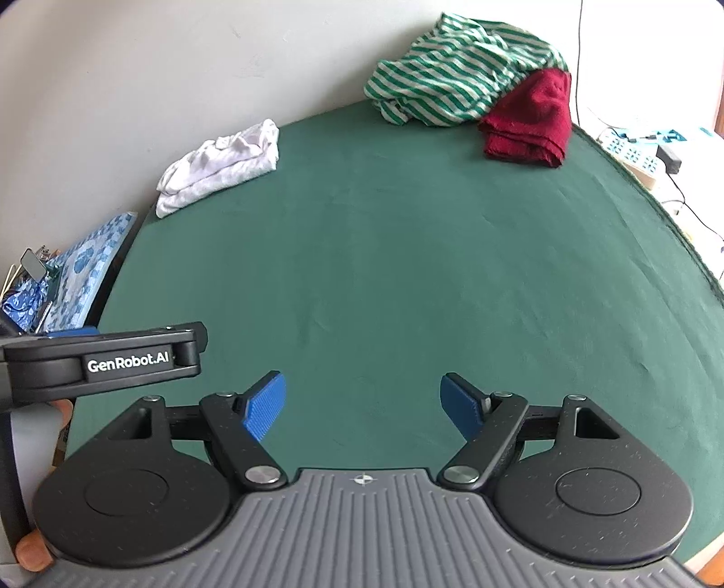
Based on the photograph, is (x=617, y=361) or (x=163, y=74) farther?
(x=163, y=74)

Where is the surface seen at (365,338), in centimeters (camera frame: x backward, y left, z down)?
(-27.6, -0.4, 3.4)

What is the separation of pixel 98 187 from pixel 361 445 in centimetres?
86.8

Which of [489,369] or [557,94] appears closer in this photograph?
[489,369]

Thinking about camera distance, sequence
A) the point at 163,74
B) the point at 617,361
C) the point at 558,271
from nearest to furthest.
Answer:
the point at 617,361 → the point at 558,271 → the point at 163,74

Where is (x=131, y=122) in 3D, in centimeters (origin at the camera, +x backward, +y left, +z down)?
(-53.3, 50.1, -38.0)

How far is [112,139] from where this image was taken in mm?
548

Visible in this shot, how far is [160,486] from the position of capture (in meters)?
0.046

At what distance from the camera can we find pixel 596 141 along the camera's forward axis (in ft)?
1.136

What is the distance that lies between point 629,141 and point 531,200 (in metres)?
0.536

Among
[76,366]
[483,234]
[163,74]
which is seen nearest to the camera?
[76,366]

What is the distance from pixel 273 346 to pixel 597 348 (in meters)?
0.277

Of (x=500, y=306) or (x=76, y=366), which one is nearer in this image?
(x=76, y=366)

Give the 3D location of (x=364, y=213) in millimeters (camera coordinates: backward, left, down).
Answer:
(-372, -5, -94)

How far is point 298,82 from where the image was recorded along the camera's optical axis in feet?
1.802

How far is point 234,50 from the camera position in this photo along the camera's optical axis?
474 mm

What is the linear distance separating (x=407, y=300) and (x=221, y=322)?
19.2 cm

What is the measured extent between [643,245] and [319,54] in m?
0.606

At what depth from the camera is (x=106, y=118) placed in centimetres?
50.4

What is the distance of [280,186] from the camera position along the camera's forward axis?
460 mm

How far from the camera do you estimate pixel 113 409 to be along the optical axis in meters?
0.292

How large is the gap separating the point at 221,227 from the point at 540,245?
1.318ft

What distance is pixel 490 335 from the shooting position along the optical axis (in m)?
0.248
